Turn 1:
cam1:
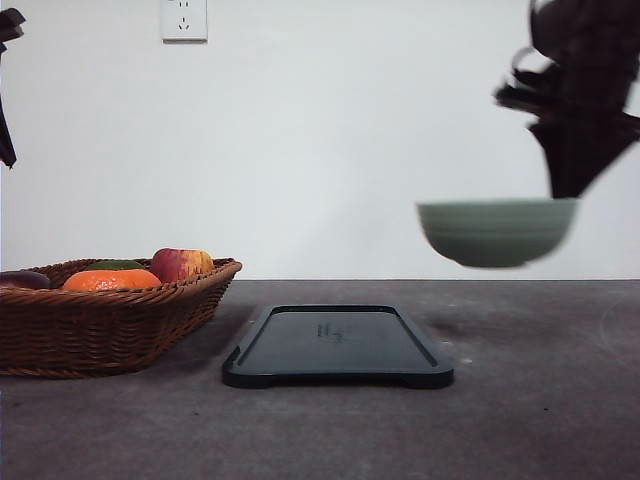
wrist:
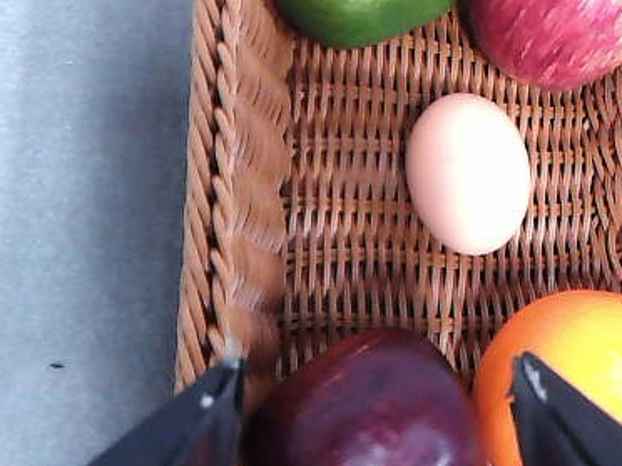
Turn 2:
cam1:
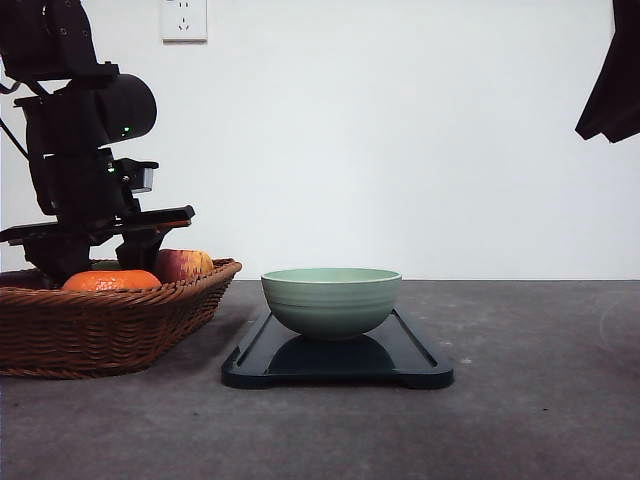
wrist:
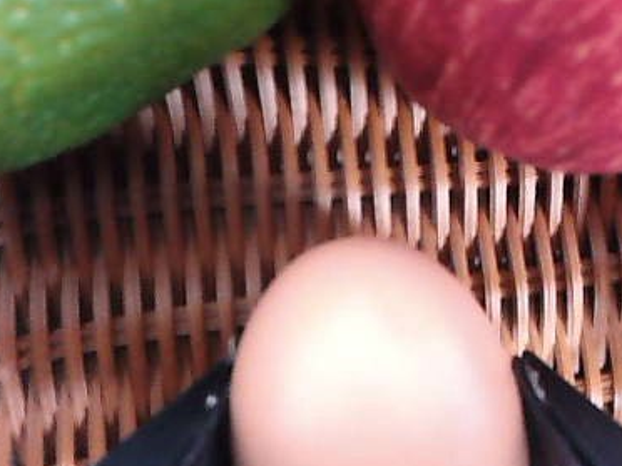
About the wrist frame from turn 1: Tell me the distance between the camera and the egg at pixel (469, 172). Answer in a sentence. The z-distance from the camera to the egg at pixel (469, 172) is 25.3 cm.
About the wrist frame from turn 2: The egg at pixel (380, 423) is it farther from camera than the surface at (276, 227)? no
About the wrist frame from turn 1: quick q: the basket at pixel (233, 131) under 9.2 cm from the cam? no
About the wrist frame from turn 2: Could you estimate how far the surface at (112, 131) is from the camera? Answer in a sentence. Looking through the camera, the surface at (112, 131) is about 13.2 cm away.
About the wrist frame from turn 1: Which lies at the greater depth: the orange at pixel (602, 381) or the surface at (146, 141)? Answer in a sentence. Of the orange at pixel (602, 381) and the surface at (146, 141), the camera is farther from the surface at (146, 141).
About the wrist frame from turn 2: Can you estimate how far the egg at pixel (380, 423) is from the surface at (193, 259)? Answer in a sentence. The distance of the surface at (193, 259) from the egg at pixel (380, 423) is about 5.4 cm.
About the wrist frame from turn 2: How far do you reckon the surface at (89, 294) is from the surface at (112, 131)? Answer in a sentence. Between the surface at (89, 294) and the surface at (112, 131), the distance is 2.8 cm.
